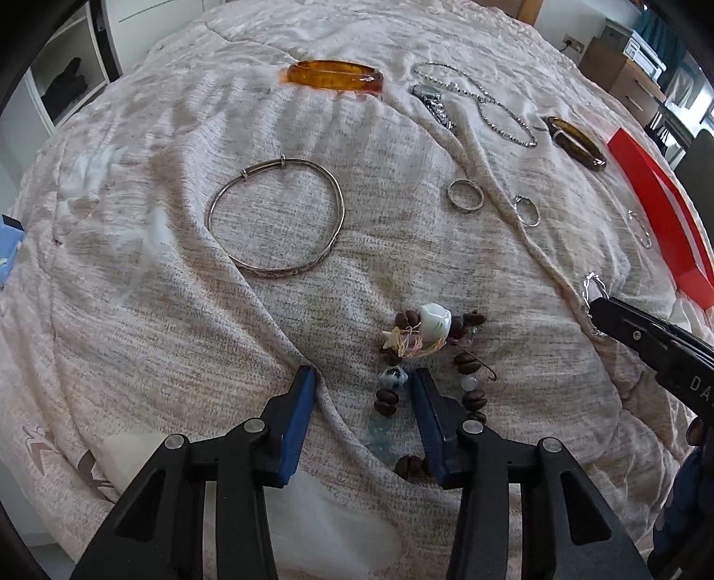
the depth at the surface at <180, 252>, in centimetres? 10.3 centimetres or so.
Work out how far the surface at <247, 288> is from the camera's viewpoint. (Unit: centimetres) I'd say 10.5 centimetres.
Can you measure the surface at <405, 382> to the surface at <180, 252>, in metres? roughly 0.113 metres
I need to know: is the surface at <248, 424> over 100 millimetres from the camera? No
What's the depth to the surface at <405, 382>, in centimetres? 10.5 centimetres, roughly.
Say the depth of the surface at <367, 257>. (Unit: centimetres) Roughly 11.9 centimetres from the viewpoint.
